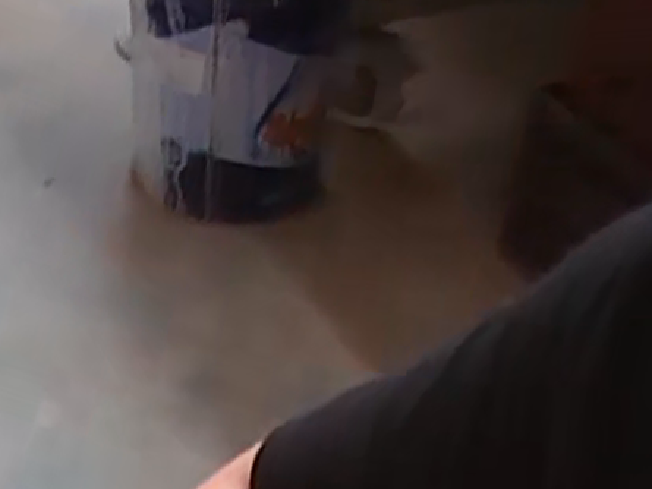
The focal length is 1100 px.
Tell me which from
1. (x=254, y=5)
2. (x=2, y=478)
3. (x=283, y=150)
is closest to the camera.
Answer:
(x=2, y=478)

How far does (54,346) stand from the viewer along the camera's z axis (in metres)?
1.236

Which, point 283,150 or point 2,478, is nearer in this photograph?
point 2,478

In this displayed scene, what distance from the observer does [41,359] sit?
1214 millimetres

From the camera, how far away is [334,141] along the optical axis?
151.6 cm

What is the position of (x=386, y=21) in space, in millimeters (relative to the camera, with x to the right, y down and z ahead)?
(90, -339, 1661)

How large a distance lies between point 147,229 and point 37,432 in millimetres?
396

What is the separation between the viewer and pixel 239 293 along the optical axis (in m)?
1.448

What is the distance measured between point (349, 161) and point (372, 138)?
11.5 cm

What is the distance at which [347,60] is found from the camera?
1.605 m

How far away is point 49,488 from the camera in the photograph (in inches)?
43.22

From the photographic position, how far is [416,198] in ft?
4.999

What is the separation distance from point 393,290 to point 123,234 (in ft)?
1.231

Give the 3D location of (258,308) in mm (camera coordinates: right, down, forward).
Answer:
(-90, 83, 1450)

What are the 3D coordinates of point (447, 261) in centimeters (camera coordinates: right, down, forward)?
(15.7, 2.1, 147.0)

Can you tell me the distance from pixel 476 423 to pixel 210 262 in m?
1.150

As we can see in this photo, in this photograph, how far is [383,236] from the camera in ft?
4.873

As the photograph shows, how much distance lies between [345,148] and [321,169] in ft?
0.144

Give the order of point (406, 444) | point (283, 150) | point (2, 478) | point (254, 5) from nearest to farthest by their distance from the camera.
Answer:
point (406, 444) → point (2, 478) → point (254, 5) → point (283, 150)

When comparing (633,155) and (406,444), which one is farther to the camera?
(633,155)

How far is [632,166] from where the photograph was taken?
4.277ft

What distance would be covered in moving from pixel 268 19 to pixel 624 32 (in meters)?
0.506

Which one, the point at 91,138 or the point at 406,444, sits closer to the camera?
the point at 406,444
